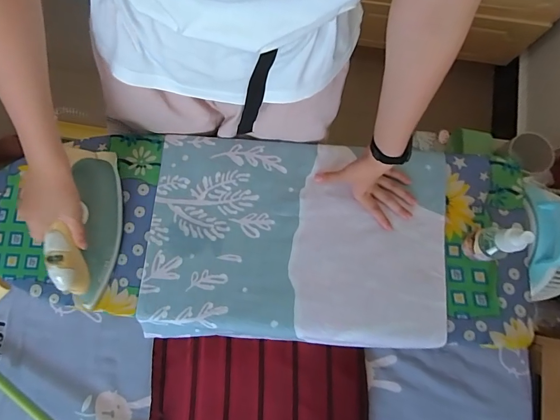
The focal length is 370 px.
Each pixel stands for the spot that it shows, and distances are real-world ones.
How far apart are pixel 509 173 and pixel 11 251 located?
0.817 meters

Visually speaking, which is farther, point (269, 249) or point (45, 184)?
point (269, 249)

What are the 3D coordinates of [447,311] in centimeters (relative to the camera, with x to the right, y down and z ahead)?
(24.9, 15.2, 57.3)

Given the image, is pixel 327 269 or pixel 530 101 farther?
pixel 530 101

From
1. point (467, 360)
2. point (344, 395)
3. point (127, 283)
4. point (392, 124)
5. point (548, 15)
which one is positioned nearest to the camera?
point (392, 124)

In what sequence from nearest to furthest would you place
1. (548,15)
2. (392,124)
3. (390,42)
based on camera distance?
(390,42) < (392,124) < (548,15)

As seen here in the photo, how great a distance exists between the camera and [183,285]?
1.834 ft

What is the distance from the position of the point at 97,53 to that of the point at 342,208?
0.418 m

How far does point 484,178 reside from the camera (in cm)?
62.8

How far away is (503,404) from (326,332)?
0.410m

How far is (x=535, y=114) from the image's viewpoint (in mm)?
1118

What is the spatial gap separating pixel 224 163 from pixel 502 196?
451 millimetres

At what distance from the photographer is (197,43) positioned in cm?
39.5

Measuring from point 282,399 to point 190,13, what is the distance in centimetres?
63.8

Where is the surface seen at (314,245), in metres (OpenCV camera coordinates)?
(0.053, 0.056, 0.588)

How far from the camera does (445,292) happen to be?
0.580 metres

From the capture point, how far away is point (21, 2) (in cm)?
31.6

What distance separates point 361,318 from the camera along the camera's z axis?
0.569 m

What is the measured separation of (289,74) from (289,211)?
0.735ft

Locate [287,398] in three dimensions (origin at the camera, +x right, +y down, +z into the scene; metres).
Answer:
(0.012, 0.347, 0.679)

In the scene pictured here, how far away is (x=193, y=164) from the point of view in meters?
0.600

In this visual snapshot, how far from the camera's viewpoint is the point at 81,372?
72.0 centimetres

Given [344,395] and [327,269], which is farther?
[344,395]
